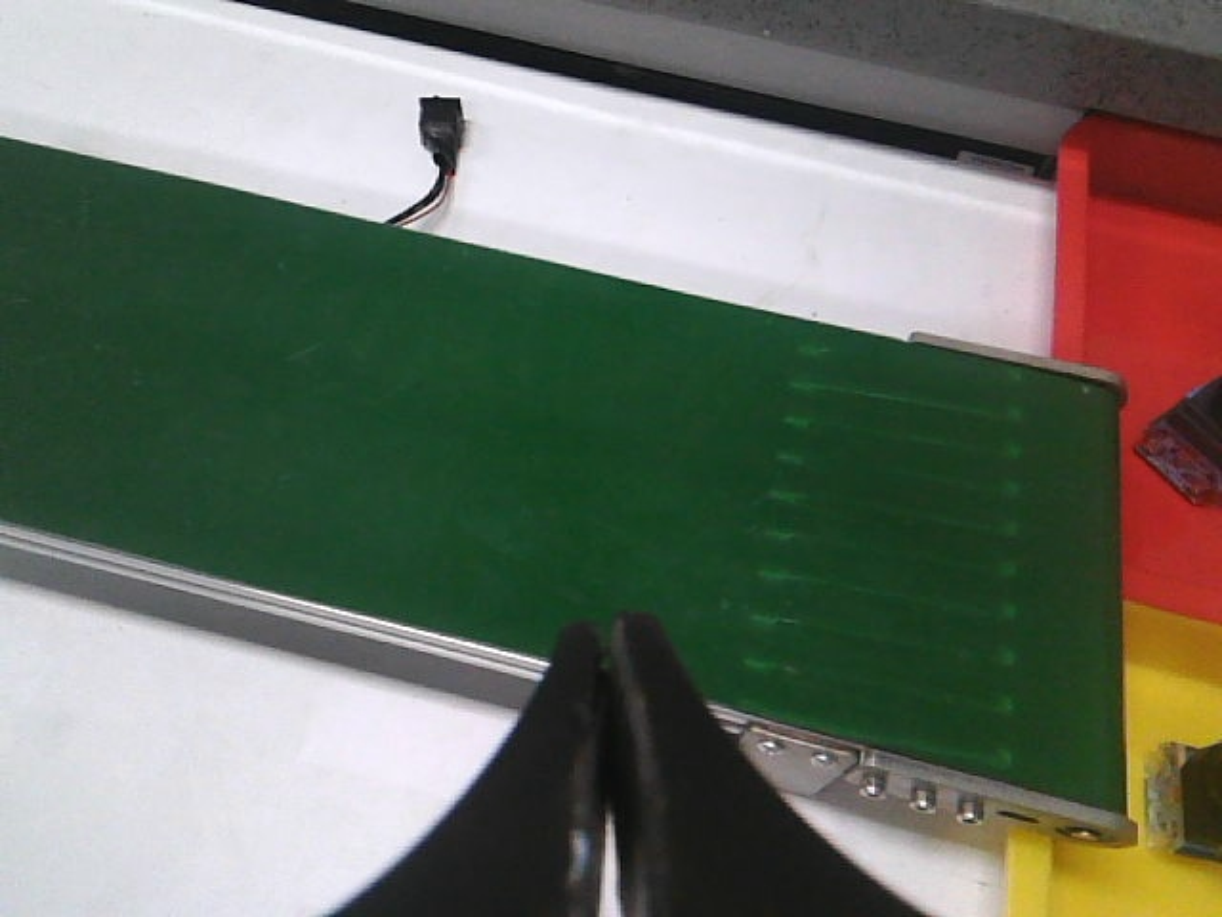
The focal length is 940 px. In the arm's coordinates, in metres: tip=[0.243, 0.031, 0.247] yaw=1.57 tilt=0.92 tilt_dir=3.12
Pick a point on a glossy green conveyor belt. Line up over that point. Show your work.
Glossy green conveyor belt: pixel (464, 440)
Going straight down, the gripper lands at: (611, 879)
Error right in the image ≈ -0.048 m
Error up in the image ≈ 0.134 m
Image right, in the arm's axes = (cos(yaw), sin(yaw)) = (cos(1.57), sin(1.57)) = (0.001, 1.000)
Image up, in the arm's axes = (-sin(yaw), cos(yaw)) = (-1.000, 0.001)
Move = error right × image right + error up × image up = -0.048 × (0.001, 1.000) + 0.134 × (-1.000, 0.001) = (-0.134, -0.048) m
Target = tip + move = (0.243, 0.031) + (-0.134, -0.048) = (0.109, -0.017) m
Length of the move = √((-0.134)² + (-0.048)²) = 0.142 m
Already lined up (within 0.02 m)? 0.142 ≥ 0.02, so no
